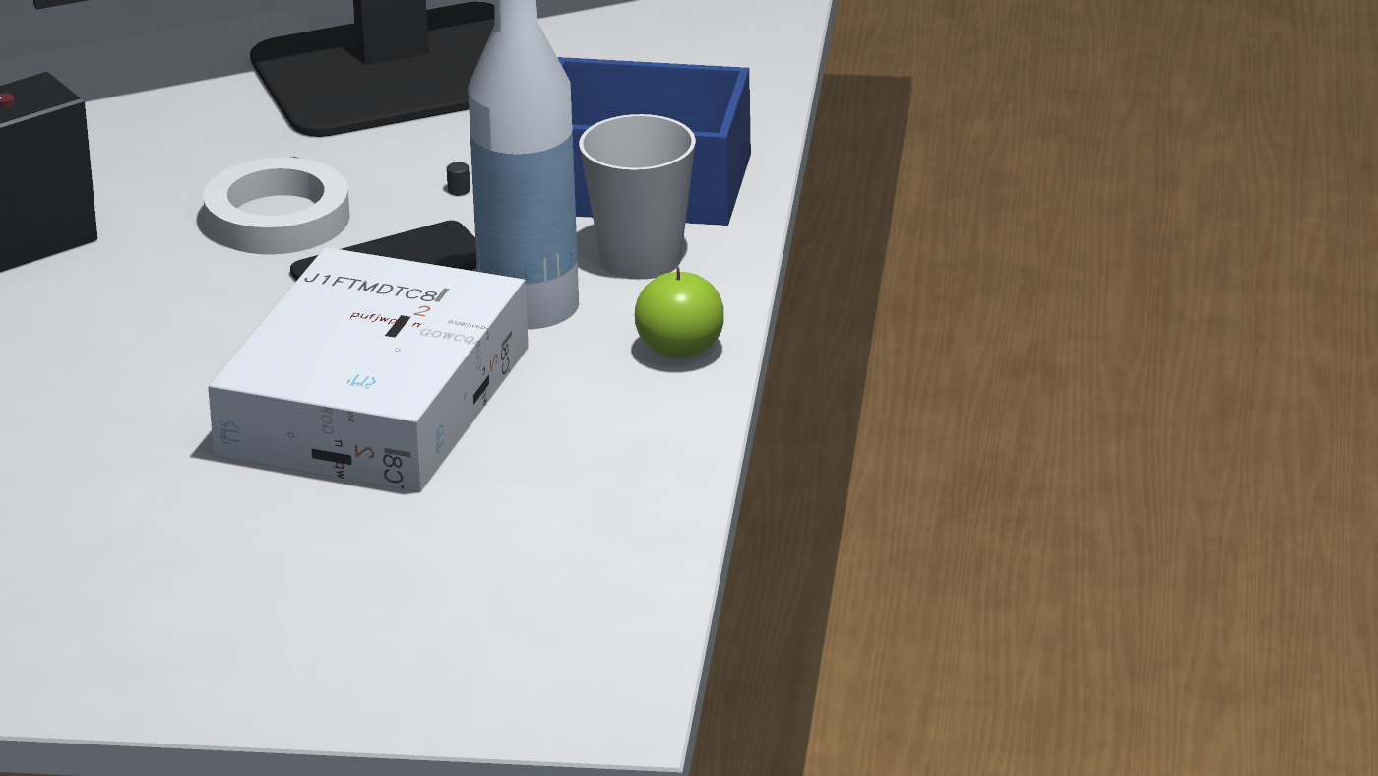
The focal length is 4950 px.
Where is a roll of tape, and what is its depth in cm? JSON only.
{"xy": [282, 226], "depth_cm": 381.6}
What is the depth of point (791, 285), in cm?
554.7
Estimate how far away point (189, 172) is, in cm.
394.3
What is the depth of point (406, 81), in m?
4.05
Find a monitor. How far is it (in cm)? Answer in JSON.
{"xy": [372, 65], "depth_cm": 407.3}
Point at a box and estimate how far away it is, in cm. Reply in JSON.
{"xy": [369, 368], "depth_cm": 356.0}
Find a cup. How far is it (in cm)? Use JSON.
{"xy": [639, 191], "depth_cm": 373.0}
